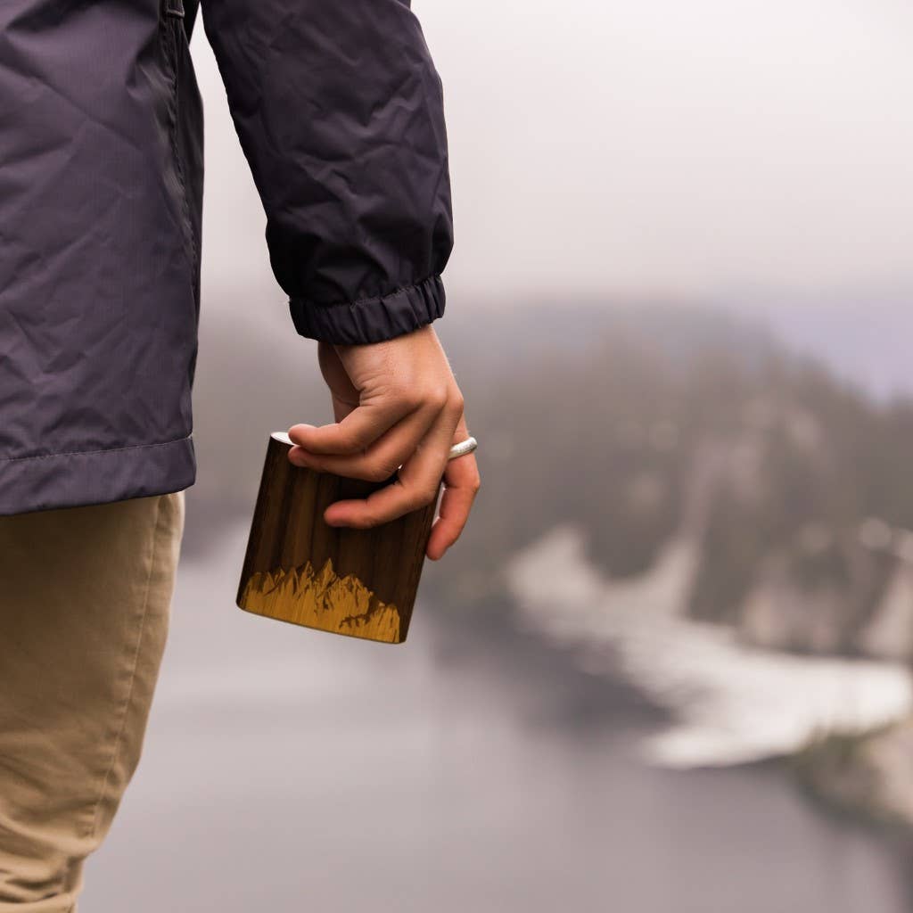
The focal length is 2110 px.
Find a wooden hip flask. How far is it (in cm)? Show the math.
Location: (330, 555)
Edge pixels: (257, 498), (410, 617)
Span in the image = √((410 − 257)² + (617 − 498)²) = 194 px
Real span ≈ 11.1 cm
Distance from the camera = focal length × real span / span in the image = 2110 × 11.1 / 194 = 120.7 cm
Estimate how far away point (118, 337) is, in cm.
103.4
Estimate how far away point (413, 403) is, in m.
1.105
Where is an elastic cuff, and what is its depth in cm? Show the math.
Location: (371, 314)
Edge pixels: (296, 327), (444, 301)
Span in the image = √((444 − 296)² + (327 − 301)²) = 150 px
Real span ≈ 7.8 cm
Distance from the camera = focal length × real span / span in the image = 2110 × 7.8 / 150 = 109.7 cm
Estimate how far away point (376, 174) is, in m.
1.082
